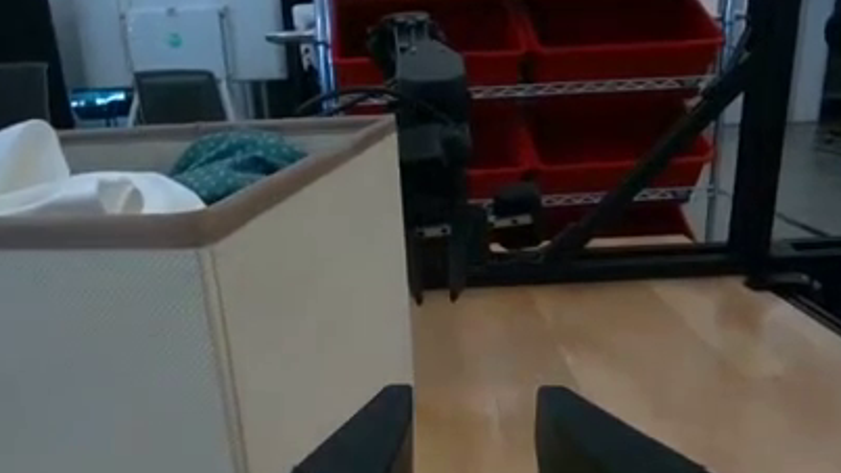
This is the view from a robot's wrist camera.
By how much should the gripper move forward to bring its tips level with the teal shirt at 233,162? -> roughly 323 mm
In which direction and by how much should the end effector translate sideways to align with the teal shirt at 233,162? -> 127 mm to the left
